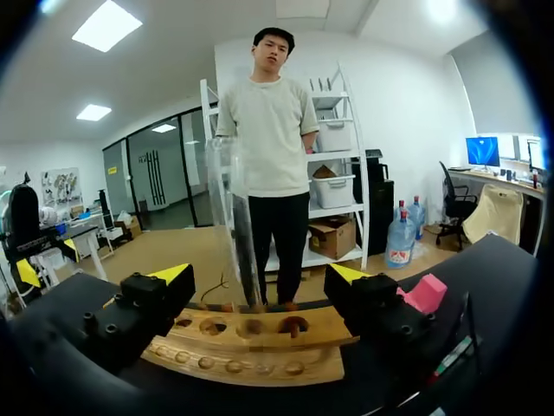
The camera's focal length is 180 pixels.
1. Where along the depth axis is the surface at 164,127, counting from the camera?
3.06 meters
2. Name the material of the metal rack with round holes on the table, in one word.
Wood
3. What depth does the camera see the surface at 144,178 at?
3.33 meters
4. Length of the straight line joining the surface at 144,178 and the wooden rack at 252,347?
4.21 meters
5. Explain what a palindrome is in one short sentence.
A palindrome is a word or phrase that reads the same forwards and backwards.
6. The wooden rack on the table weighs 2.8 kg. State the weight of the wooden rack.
2.8 kg
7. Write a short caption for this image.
Gripper view of a tabletop workspace
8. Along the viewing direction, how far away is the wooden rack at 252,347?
0.09 meters
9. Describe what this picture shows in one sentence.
A person in a pale T-shirt and black trousers stands in an office-like room behind a dark table, where a clear tube and a wooden rack with round holes sit between black gripper parts with yellow tips.
